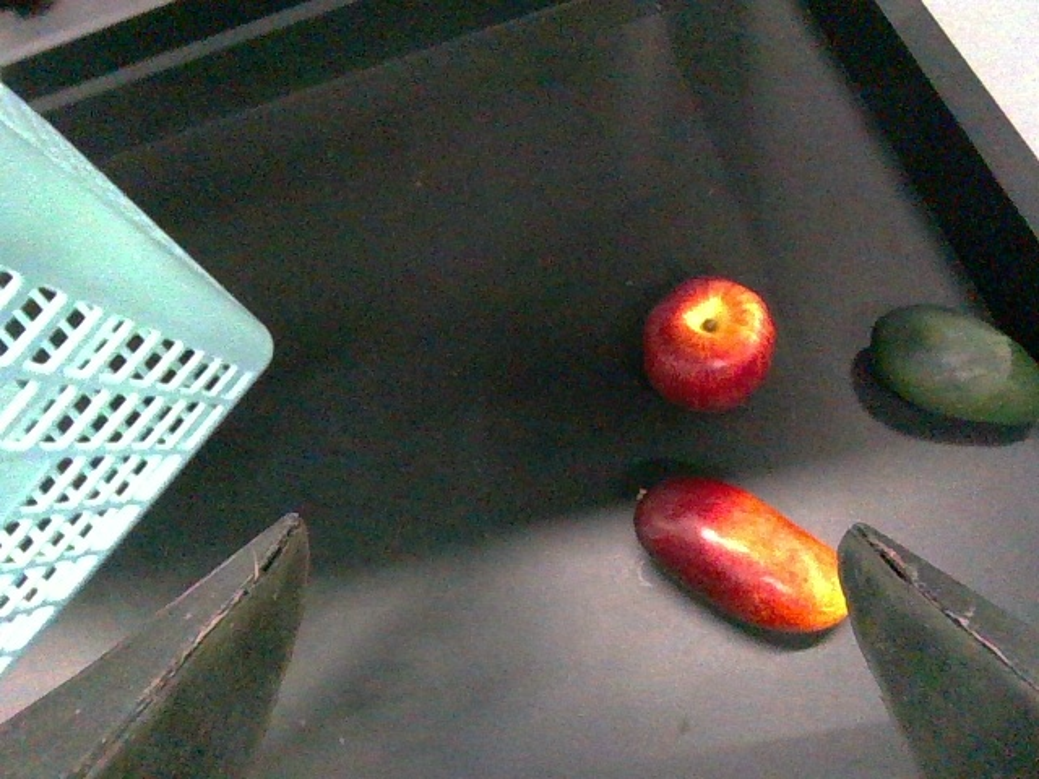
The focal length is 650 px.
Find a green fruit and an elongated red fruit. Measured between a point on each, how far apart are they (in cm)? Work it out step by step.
Green fruit: pixel (955, 364), depth ≈ 35.9 cm
Elongated red fruit: pixel (739, 554), depth ≈ 34.1 cm
Gap in the image plane ≈ 16.3 cm
Depth gap = 35.9 − 34.1 = 1.8 cm
Distance = √(gap in the image plane² + depth gap²) = √(16.3² + 1.8²) = 16.4 cm
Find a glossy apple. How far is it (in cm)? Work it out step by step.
Pixel: (710, 341)
Edge pixels: (709, 276), (709, 411)
Span in pixels = 411 − 276 = 135 px
Actual span ≈ 8.4 cm
Distance = focal length × actual span / span in pixels = 650 × 8.4 / 135 = 40.4 cm
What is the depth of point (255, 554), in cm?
8.6
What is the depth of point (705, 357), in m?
0.379
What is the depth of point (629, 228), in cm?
50.8
